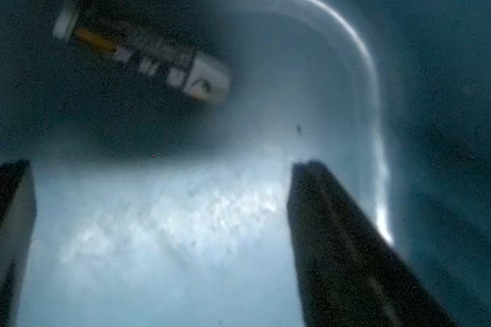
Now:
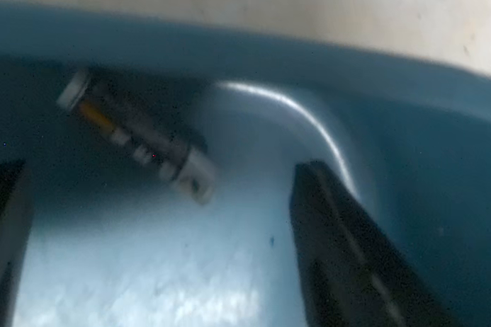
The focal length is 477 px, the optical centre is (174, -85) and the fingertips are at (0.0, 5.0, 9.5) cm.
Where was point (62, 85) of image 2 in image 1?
[54, 17]
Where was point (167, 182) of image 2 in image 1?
[179, 89]
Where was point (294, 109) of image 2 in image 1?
out of view
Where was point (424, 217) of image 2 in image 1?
[448, 79]
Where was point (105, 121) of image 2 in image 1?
[104, 42]
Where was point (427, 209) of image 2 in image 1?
[449, 69]
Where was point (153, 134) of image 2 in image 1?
[154, 45]
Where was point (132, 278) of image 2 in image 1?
[165, 185]
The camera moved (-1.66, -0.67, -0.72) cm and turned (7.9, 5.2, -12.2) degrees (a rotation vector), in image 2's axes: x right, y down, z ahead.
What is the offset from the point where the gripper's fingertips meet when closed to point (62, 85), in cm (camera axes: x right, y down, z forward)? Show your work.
Same point in image 1: (54, 17)
Lens distortion: small
With the camera's turn undone = (54, 17) rotated by (-7.9, -5.2, 12.2) degrees = (-26, 57)
Parallax in x = -26 - 62 = -88 px
Pixels from centre = -26 - 174 = -200 px
Depth = (focal length × move right - pixels from centre × move ahead) / parallax = (477 × (-1.66) - (-200) × (-0.72)) / (-88) = (-791.82 - 144) / (-88) = -935.82 / (-88) = 10.6 cm
Right of the camera ≈ -2.5 cm
Down from the camera ≈ 3.6 cm
From the fingertips = (right, down, depth) - fingertips = (-2.5, 3.6, 10.6) - (0.0, 5.0, 9.5) = (-2.5, -1.4, 1.1) cm
Would the fingertips close on that exact spot? no
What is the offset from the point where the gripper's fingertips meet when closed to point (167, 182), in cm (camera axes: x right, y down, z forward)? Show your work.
Same point in image 1: (179, 89)
Lens distortion: small
With the camera's turn undone = (179, 89) rotated by (-7.9, -5.2, 12.2) degrees = (88, 161)
Parallax in x = 88 - 167 = -79 px
Pixels from centre = 88 - 174 = -86 px
Depth = (focal length × move right - pixels from centre × move ahead) / parallax = (477 × (-1.66) - (-86) × (-0.72)) / (-79) = (-791.82 - 61.92) / (-79) = -853.74 / (-79) = 10.8 cm
Right of the camera ≈ -0.2 cm
Down from the camera ≈ 5.7 cm
From the fingertips = (right, down, depth) - fingertips = (-0.2, 5.7, 10.8) - (0.0, 5.0, 9.5) = (-0.2, 0.7, 1.3) cm
Would the fingertips close on that exact spot? maybe
